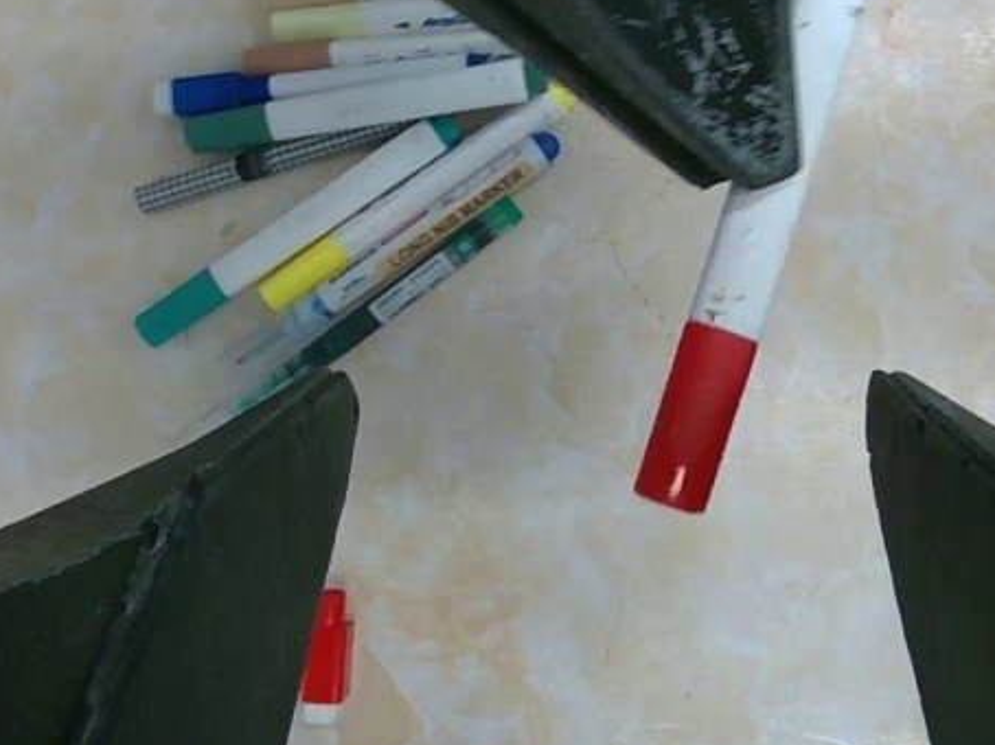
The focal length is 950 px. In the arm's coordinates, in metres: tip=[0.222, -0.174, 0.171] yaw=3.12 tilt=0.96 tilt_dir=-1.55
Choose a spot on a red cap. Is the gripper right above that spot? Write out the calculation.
Red cap: pixel (711, 369)
Where the gripper would land: (638, 384)
Gap right in the image ≈ 0.016 m
Gap up in the image ≈ 0.005 m
Image right, in the arm's axes = (cos(yaw), sin(yaw)) = (cos(3.12), sin(3.12)) = (-1.000, 0.022)
Image up, in the arm's axes = (-sin(yaw), cos(yaw)) = (-0.022, -1.000)
Move = gap right × image right + gap up × image up = 0.016 × (-1.000, 0.022) + 0.005 × (-0.022, -1.000) = (-0.016, -0.005) m
Goal = tip + move = (0.222, -0.174) + (-0.016, -0.005) = (0.206, -0.179) m
Distance to move = √((-0.016)² + (-0.005)²) = 0.017 m
Lined up (within 0.02 m)? 0.017 < 0.02, so yes
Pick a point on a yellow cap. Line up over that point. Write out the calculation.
Yellow cap: pixel (316, 264)
Where the gripper would land: (638, 384)
Gap right in the image ≈ -0.105 m
Gap up in the image ≈ 0.039 m
Image right, in the arm's axes = (cos(yaw), sin(yaw)) = (cos(3.12), sin(3.12)) = (-1.000, 0.022)
Image up, in the arm's axes = (-sin(yaw), cos(yaw)) = (-0.022, -1.000)
Move = gap right × image right + gap up × image up = -0.105 × (-1.000, 0.022) + 0.039 × (-0.022, -1.000) = (0.104, -0.041) m
Goal = tip + move = (0.222, -0.174) + (0.104, -0.041) = (0.326, -0.215) m
Distance to move = √(0.104² + (-0.041)²) = 0.112 m
Already lined up (within 0.02 m)? 0.112 ≥ 0.02, so no
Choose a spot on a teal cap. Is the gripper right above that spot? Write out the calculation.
Teal cap: pixel (193, 296)
Where the gripper would land: (638, 384)
Gap right in the image ≈ -0.144 m
Gap up in the image ≈ 0.028 m
Image right, in the arm's axes = (cos(yaw), sin(yaw)) = (cos(3.12), sin(3.12)) = (-1.000, 0.022)
Image up, in the arm's axes = (-sin(yaw), cos(yaw)) = (-0.022, -1.000)
Move = gap right × image right + gap up × image up = -0.144 × (-1.000, 0.022) + 0.028 × (-0.022, -1.000) = (0.143, -0.031) m
Goal = tip + move = (0.222, -0.174) + (0.143, -0.031) = (0.365, -0.205) m
Distance to move = √(0.143² + (-0.031)²) = 0.146 m
Lined up (within 0.02 m)? 0.146 ≥ 0.02, so no
